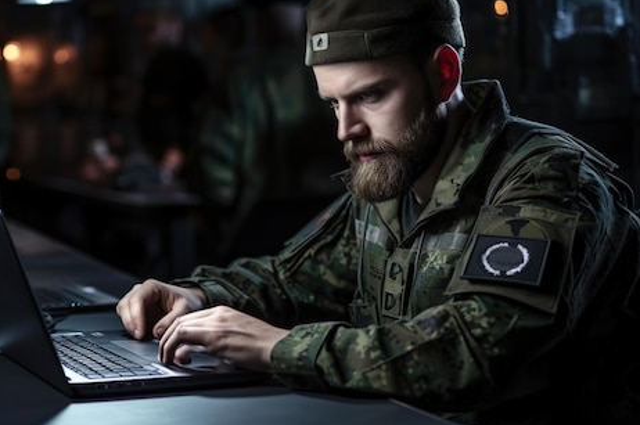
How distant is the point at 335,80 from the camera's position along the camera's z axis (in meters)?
1.87

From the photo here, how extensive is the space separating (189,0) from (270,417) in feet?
28.9

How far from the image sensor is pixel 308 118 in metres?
5.13

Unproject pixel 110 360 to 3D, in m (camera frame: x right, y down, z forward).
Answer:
(-0.29, 0.21, 1.76)

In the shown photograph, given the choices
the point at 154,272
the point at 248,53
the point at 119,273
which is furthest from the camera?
the point at 154,272

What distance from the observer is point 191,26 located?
389 inches

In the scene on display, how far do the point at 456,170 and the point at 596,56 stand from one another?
48.3 inches

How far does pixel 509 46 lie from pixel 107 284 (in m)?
1.27

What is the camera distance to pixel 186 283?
2116mm

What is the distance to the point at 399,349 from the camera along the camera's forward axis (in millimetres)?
1495

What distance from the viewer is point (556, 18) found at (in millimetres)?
3114

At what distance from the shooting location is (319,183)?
204 inches

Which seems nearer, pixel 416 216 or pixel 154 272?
pixel 416 216

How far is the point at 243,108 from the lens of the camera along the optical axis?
5205 mm

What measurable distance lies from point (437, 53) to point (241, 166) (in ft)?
11.1

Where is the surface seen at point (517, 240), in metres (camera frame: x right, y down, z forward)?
(0.25, 0.03, 1.57)

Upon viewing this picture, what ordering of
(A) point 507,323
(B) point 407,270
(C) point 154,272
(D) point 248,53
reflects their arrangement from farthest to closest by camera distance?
1. (C) point 154,272
2. (D) point 248,53
3. (B) point 407,270
4. (A) point 507,323

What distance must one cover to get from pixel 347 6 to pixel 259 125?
3.34 m

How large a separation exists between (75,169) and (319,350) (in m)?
8.80

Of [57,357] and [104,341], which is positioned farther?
[104,341]

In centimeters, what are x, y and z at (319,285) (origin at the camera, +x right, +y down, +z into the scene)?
(0, 13, 219)

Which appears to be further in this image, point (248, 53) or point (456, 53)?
point (248, 53)

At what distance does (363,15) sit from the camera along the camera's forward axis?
6.01 ft
